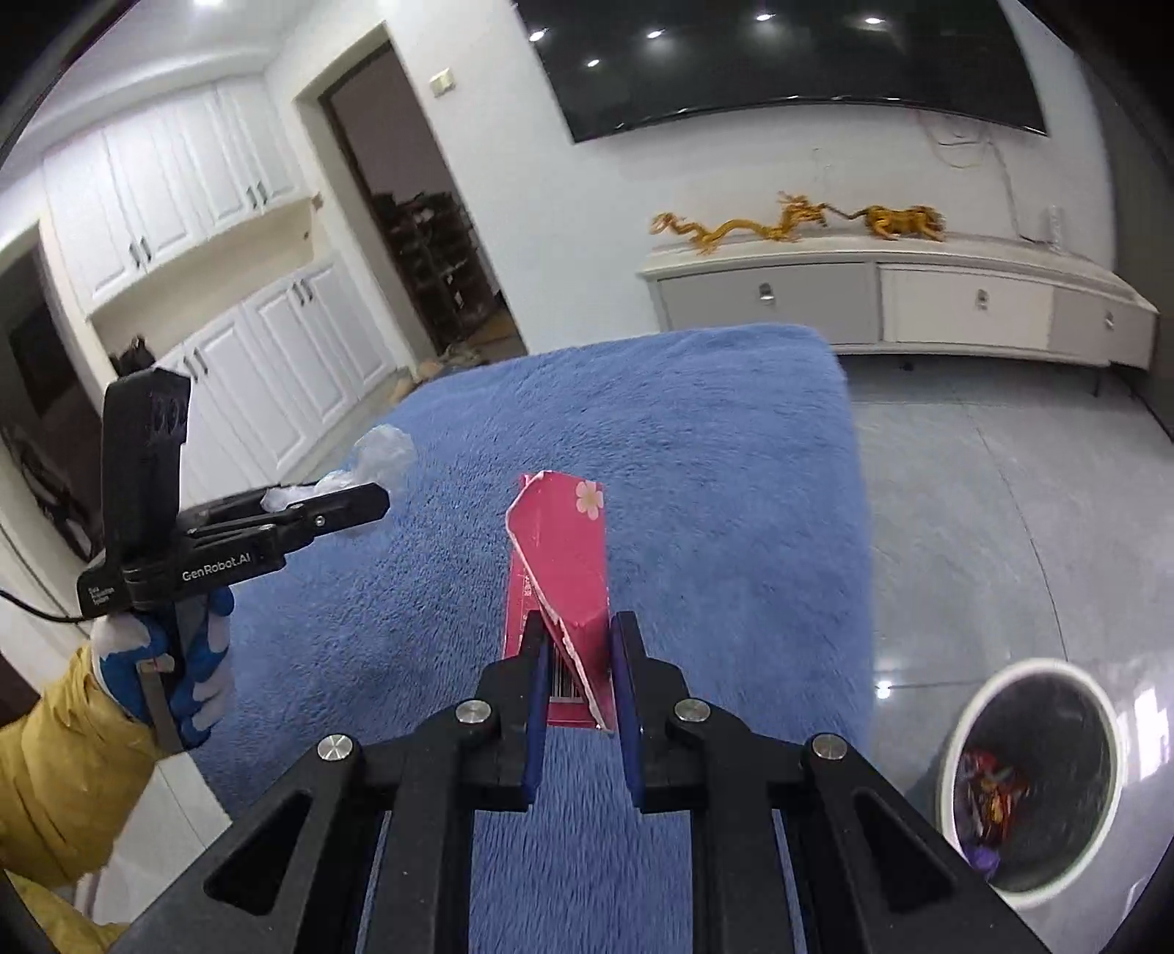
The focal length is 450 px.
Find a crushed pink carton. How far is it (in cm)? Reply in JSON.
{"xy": [560, 558], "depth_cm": 12.9}
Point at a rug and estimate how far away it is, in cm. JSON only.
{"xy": [697, 477], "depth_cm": 30.2}
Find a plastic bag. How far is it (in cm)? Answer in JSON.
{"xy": [382, 453], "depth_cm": 22.0}
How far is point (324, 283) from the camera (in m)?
1.923
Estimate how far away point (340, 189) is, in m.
1.737
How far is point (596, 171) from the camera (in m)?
1.116
